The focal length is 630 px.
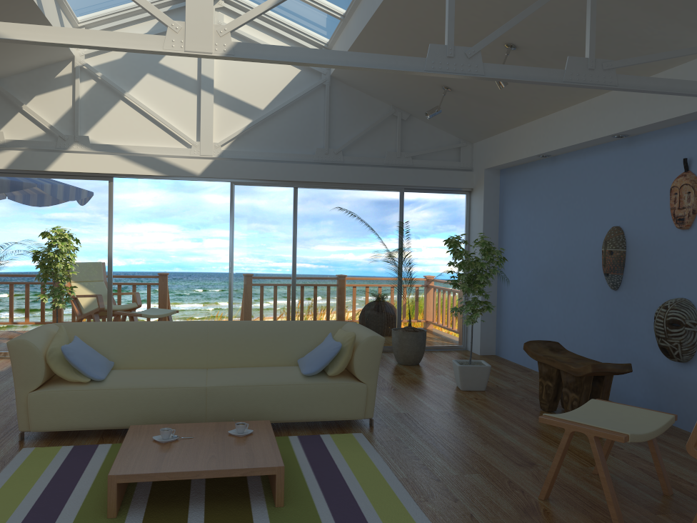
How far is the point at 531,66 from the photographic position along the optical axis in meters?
5.21

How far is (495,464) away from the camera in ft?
12.2

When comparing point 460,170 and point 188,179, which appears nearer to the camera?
point 188,179

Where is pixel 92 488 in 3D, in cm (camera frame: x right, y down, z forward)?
(-130, 115, 321)

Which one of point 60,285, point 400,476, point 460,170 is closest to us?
point 400,476

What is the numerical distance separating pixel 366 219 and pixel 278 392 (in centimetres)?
366

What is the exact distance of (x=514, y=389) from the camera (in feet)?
18.9

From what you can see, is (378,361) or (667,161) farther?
(667,161)

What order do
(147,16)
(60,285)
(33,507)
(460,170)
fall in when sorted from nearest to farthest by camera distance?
(33,507)
(60,285)
(147,16)
(460,170)

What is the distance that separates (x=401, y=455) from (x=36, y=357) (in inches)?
92.3

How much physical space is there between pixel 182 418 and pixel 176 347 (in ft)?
2.47

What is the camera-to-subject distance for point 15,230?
6.80 m

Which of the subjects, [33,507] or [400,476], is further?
[400,476]

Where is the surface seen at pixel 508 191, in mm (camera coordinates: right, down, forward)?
(1836, -801, 7292)

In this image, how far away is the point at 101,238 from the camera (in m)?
6.99

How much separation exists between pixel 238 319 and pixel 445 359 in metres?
2.42

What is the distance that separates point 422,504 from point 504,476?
0.64 meters

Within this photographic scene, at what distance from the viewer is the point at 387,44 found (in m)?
5.91

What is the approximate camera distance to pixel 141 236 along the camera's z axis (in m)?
13.2

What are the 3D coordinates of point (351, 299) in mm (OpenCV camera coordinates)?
(38, 455, 7548)

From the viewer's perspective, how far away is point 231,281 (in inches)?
284

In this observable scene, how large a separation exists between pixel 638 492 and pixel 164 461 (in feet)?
8.01

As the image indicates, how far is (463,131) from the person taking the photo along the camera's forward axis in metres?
7.47
